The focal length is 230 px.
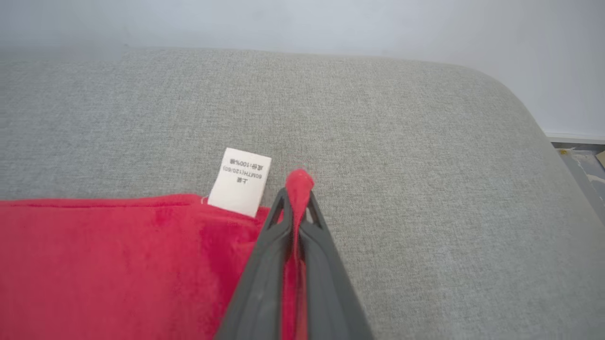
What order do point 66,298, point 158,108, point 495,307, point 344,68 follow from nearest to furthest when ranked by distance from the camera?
point 66,298, point 495,307, point 158,108, point 344,68

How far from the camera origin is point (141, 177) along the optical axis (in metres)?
0.139

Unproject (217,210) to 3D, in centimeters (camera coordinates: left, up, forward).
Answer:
(4.7, -1.3, 12.9)

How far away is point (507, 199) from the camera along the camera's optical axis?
6.76 inches

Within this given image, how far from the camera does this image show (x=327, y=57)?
0.233m

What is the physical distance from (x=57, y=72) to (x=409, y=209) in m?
0.291

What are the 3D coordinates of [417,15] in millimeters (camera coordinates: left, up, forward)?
(-166, 249, 328)

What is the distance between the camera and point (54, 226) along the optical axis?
0.383 ft

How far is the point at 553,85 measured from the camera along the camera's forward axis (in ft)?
1.485

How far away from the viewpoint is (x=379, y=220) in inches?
5.75

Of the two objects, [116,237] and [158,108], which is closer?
[116,237]

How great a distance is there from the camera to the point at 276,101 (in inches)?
7.35

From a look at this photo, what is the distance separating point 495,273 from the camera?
0.141 m

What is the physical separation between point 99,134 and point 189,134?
0.058 meters

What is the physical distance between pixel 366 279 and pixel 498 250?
97mm

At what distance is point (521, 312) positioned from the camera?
13.2 cm

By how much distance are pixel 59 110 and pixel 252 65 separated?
148 mm

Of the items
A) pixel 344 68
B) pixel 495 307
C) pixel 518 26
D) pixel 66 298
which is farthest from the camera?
pixel 518 26

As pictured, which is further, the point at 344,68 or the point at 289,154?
the point at 344,68

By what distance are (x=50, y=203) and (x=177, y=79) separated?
12.3cm

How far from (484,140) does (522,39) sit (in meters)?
0.327

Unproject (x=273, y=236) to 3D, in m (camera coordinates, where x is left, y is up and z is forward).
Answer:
(0.010, -0.016, 0.076)

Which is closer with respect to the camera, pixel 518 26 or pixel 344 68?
pixel 344 68
